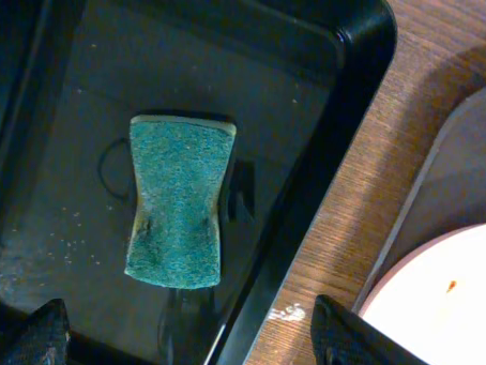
To bring the green sponge to the narrow black tray at (271, 63), is the motion to the right or to the left in the image?
Right.
Which direction on screen, down or up, brings the narrow black tray at (271, 63) to the green sponge?
Down.
